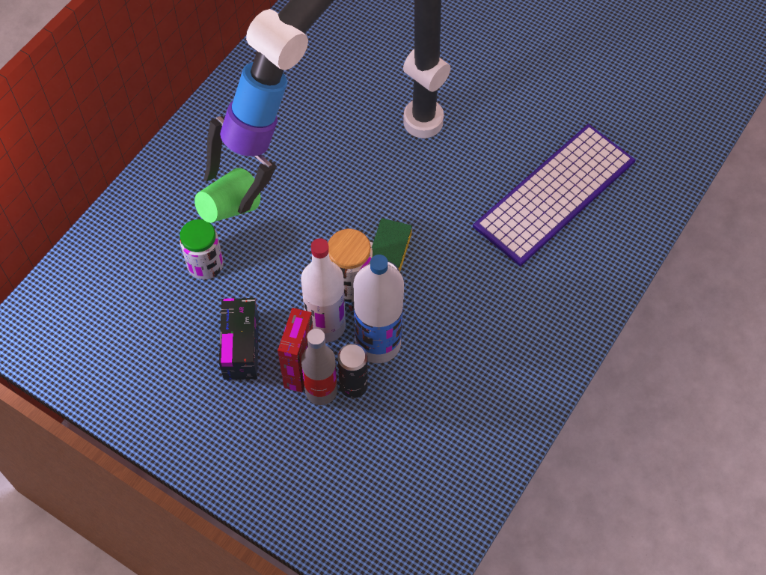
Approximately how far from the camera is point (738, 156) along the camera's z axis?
10.450 feet

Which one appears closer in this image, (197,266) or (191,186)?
(197,266)

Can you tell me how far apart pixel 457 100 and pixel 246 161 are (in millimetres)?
474

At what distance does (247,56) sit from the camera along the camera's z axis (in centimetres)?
251.1

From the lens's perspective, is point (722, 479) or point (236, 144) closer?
point (236, 144)

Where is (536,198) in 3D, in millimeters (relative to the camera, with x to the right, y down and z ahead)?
(313, -182, 2322)

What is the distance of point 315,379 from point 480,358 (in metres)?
0.343

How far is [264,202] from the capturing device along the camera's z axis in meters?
2.331

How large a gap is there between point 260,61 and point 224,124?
14.9 cm

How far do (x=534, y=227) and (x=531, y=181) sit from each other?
112mm

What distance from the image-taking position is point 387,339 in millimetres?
2078

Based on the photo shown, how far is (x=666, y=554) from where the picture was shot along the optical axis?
2651 millimetres

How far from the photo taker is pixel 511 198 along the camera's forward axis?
2321 mm

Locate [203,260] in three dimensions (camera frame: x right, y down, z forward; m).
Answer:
(-0.343, -0.052, 2.173)

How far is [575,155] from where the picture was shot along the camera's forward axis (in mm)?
2377

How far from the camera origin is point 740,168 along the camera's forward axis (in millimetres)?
3166

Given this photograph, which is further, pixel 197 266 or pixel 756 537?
pixel 756 537
